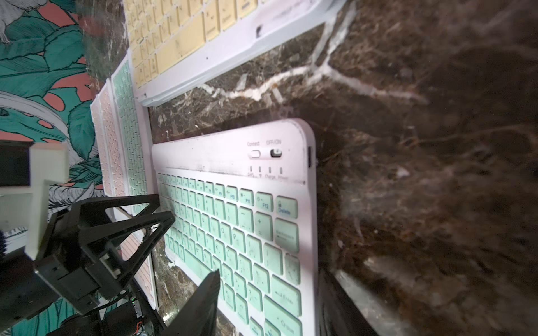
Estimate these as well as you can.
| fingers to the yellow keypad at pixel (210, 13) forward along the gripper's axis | 3.3in |
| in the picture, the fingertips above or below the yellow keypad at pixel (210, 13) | below |
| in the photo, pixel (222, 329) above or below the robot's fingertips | below |
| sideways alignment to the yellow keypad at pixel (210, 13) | 1.4in to the left |
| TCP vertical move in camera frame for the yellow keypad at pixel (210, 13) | up |
